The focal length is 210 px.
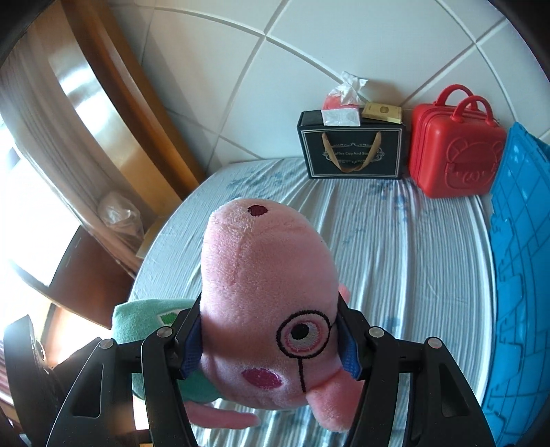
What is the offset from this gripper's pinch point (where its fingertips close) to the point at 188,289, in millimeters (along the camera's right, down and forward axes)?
(-221, 108, 392)

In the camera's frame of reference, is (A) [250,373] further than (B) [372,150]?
No

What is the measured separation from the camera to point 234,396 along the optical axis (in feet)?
0.282

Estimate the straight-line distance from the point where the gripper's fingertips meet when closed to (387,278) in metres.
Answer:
0.356

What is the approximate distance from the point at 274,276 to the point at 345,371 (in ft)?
0.201

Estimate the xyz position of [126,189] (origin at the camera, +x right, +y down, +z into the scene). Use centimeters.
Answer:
(-100.2, -31.3, 120.1)

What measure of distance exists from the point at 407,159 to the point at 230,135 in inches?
23.93

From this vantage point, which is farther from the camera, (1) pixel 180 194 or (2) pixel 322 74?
(1) pixel 180 194

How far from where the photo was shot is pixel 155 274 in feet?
1.940

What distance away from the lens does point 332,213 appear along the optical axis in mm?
527

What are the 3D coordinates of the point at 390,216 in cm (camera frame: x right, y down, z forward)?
(29.6, -4.6, 46.6)

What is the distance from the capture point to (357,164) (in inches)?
20.69

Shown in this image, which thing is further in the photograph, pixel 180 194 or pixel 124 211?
pixel 124 211

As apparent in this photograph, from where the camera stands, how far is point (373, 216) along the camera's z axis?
0.482 meters

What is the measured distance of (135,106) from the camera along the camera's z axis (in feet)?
1.779

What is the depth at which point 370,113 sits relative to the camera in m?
0.418

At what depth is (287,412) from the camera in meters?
0.289

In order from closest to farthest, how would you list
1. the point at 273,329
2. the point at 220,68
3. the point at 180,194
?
the point at 273,329
the point at 220,68
the point at 180,194

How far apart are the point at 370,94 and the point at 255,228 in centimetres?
60.3

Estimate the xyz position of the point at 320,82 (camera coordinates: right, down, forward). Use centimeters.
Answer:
(13.9, -42.7, 47.1)

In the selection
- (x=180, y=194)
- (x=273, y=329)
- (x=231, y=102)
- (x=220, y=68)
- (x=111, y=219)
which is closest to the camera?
(x=273, y=329)

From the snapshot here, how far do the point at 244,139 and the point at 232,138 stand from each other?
0.051 metres

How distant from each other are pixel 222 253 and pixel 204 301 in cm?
2.6

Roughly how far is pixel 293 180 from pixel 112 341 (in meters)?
0.636

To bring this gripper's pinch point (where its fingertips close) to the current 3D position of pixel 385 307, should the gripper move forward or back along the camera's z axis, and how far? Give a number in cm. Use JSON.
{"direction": "forward", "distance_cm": 22.6}

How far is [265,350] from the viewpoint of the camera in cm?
8.0

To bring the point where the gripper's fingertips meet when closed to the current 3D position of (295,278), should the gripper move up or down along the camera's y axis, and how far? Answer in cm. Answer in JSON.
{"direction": "up", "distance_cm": 1.9}
